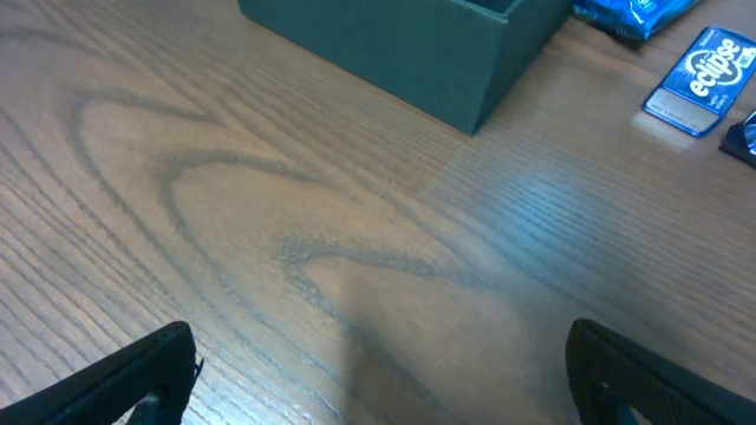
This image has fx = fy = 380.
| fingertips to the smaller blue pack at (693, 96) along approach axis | 160 mm |
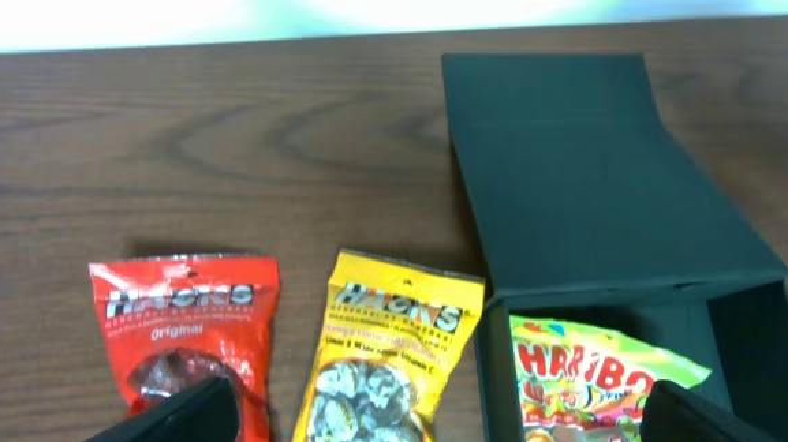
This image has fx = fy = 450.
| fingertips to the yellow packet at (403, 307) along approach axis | 183 mm |
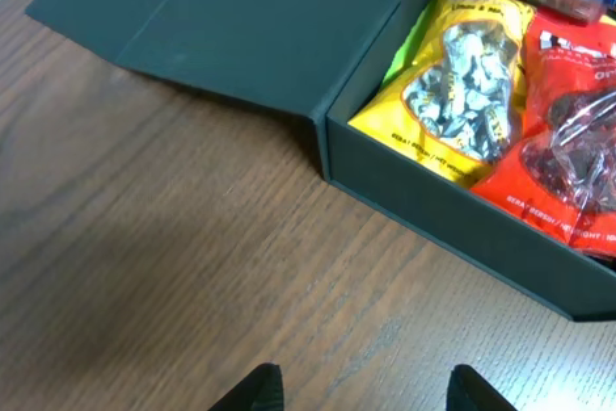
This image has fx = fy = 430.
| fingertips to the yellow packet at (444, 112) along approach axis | 164 mm |
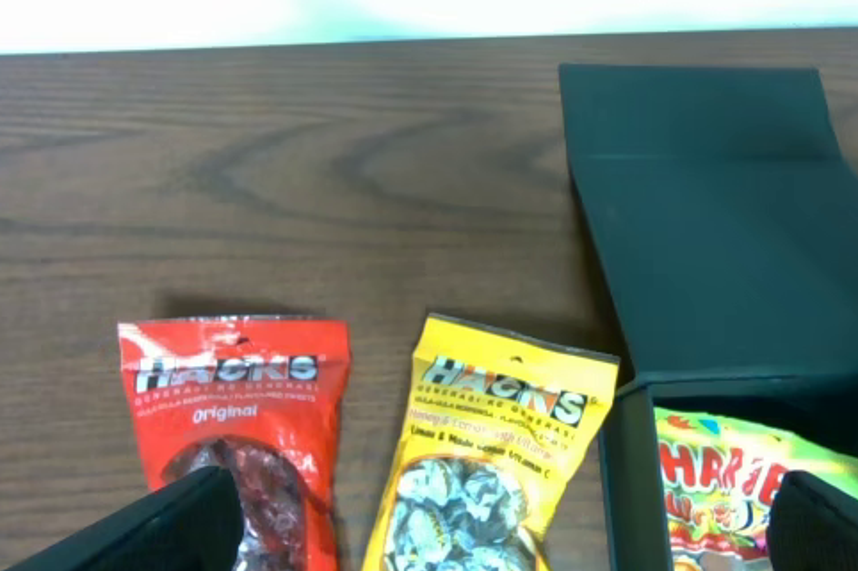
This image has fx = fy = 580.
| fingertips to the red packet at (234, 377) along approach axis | 178 mm |
